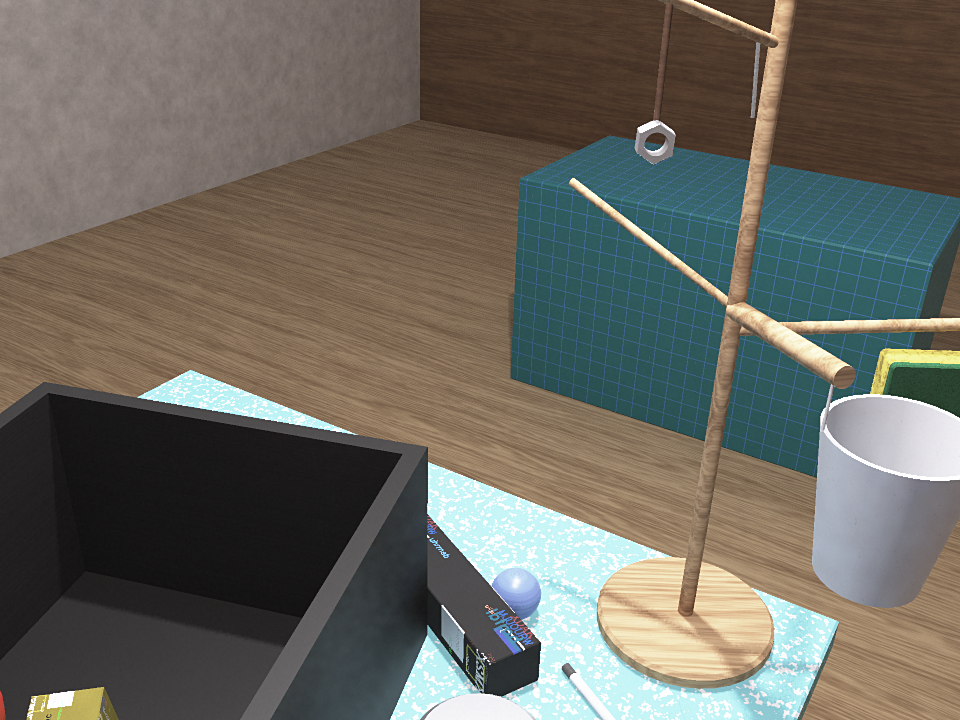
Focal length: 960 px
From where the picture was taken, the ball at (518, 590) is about 73.0 cm away.
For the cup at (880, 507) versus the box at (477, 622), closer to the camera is the cup.
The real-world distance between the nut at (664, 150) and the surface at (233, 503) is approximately 40.2 cm.
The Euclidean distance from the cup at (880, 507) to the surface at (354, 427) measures 175.3 cm.
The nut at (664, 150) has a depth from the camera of 51.6 cm.
